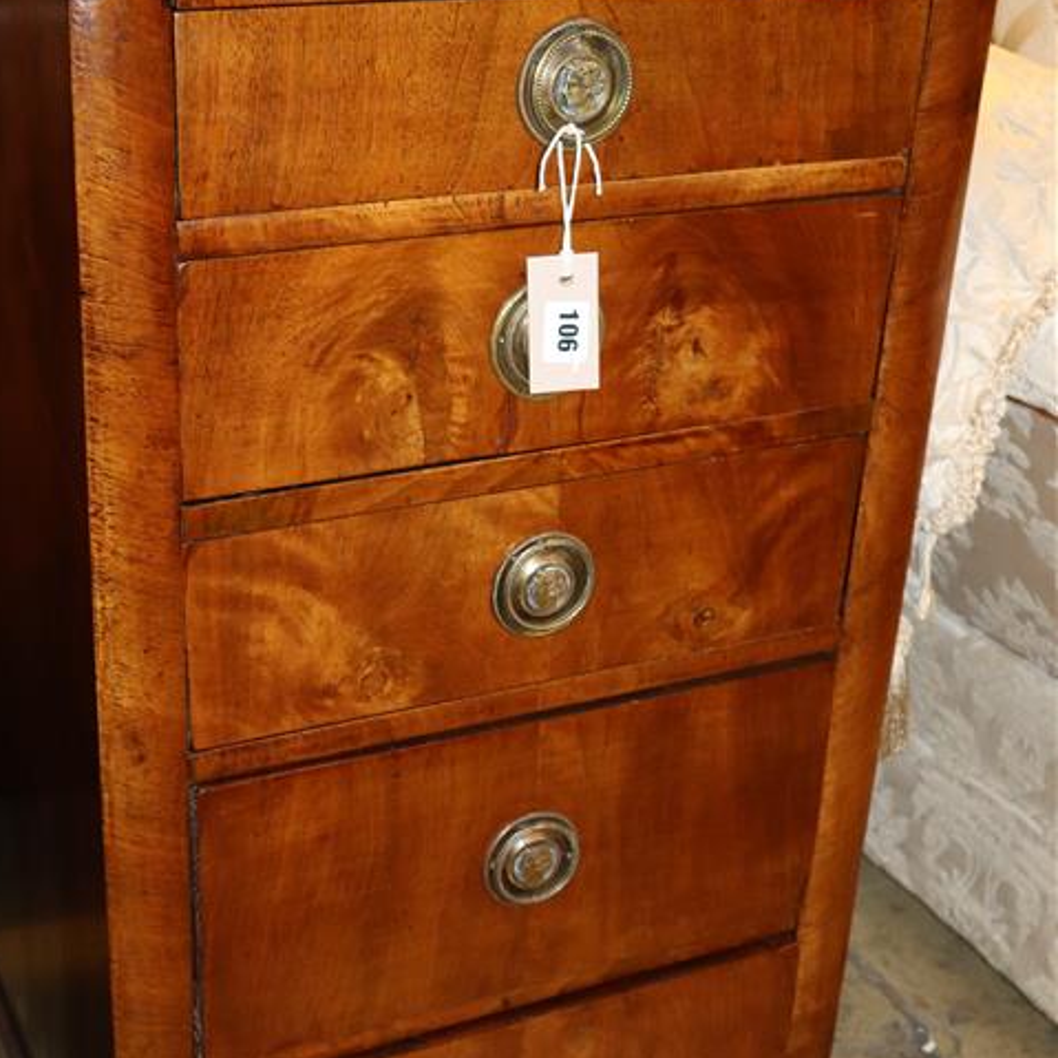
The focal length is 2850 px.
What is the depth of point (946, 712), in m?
2.15
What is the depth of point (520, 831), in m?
1.62
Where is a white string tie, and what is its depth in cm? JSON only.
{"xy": [568, 184], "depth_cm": 145.1}
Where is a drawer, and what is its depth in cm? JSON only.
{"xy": [473, 65], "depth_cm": 140.7}
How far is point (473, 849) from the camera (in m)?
1.61
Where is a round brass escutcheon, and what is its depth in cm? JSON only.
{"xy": [575, 80], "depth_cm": 142.6}
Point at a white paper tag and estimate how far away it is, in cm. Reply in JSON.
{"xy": [562, 323], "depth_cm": 147.4}
